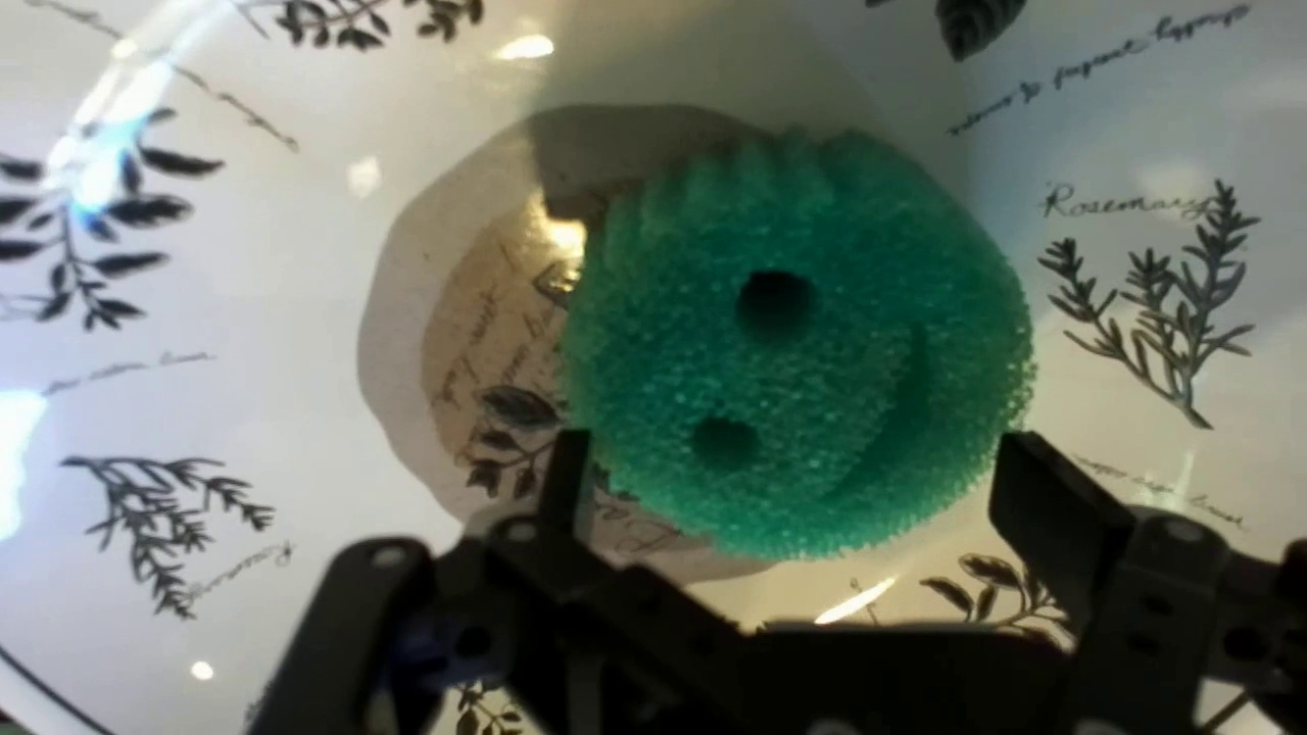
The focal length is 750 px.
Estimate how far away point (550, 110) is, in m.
0.165
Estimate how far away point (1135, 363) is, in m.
0.171
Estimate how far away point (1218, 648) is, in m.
0.113
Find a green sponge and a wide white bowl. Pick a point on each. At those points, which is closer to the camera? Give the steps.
Green sponge: at (801, 369), depth ≈ 14.9 cm
Wide white bowl: at (292, 182), depth ≈ 17.3 cm
Depths: 14.9 < 17.3
Answer: green sponge
